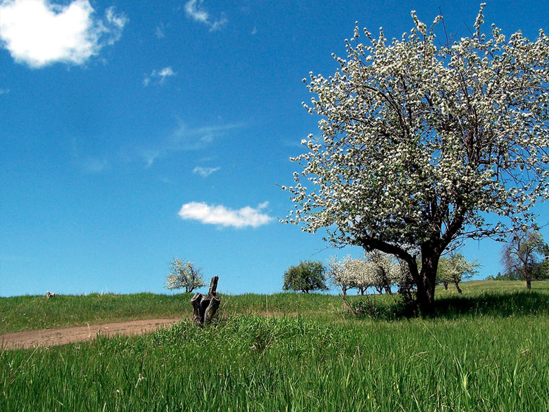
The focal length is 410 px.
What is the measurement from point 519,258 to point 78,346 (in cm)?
6833

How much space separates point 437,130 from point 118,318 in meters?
17.7

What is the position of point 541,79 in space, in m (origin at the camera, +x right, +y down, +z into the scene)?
(11.20, -5.32, 17.08)

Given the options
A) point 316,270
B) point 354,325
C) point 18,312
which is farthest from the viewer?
point 316,270

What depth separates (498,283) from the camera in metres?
71.3

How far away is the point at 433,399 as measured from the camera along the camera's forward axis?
4277 millimetres

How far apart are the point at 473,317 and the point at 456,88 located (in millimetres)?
9381

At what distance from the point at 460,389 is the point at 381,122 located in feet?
46.6

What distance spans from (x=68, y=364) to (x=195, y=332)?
4138 millimetres

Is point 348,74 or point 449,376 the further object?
point 348,74

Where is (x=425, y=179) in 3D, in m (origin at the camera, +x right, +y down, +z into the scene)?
(6.18, -1.08, 16.59)

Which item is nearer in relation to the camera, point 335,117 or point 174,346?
point 174,346

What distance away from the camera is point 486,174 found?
51.5ft

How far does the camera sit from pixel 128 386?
4984 mm

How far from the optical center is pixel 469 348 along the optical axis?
7844mm

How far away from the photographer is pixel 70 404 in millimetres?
4480

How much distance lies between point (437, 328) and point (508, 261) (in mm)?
63292

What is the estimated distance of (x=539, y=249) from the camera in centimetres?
6419

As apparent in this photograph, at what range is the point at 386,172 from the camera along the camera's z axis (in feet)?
53.5

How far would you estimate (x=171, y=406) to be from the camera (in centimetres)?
416

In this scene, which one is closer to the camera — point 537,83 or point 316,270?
point 537,83

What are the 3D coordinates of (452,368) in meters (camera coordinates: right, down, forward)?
(2.33, 2.12, 5.32)

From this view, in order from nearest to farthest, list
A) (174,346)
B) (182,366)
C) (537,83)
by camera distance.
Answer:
(182,366) < (174,346) < (537,83)
